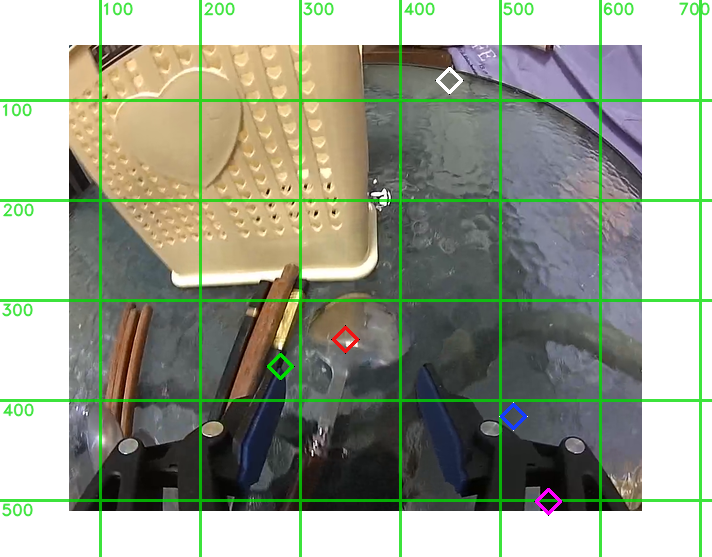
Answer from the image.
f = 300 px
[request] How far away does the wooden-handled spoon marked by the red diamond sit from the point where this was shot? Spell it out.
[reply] Thirteen centimetres.
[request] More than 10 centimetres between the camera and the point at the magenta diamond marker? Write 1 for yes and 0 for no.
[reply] 0
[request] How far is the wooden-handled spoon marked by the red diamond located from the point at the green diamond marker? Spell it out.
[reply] Three centimetres.
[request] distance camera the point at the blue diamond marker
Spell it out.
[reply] Eleven centimetres.
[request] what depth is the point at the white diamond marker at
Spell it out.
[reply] Thirty-seven centimetres.
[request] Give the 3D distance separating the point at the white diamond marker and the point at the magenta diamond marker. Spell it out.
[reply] Forty-nine centimetres.
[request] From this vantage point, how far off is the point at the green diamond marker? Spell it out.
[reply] Thirteen centimetres.
